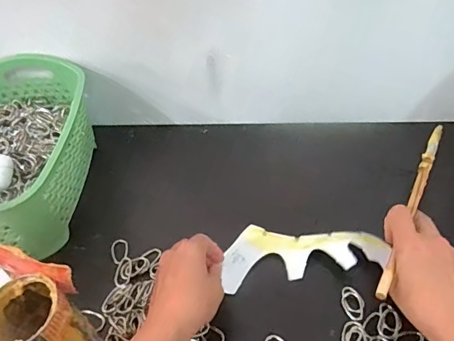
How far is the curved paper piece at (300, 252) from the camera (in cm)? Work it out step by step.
Opposite edges: (221, 276), (390, 245)
Physical size parallel to the image plane ≈ 19.2 cm
Apparent size = √((390 - 221)² + (276 - 245)²) = 172 px
Focal length ≈ 450 px
Distance from the camera = focal length · physical size / apparent size = 450 · 19.2 / 172 = 50.2 cm
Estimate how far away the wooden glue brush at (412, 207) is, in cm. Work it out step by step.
Opposite edges: (439, 124), (379, 299)
Physical size parallel to the image plane ≈ 19.9 cm
Apparent size = √((439 - 379)² + (299 - 124)²) = 185 px
Distance from the camera = focal length · physical size / apparent size = 450 · 19.9 / 185 = 48.4 cm
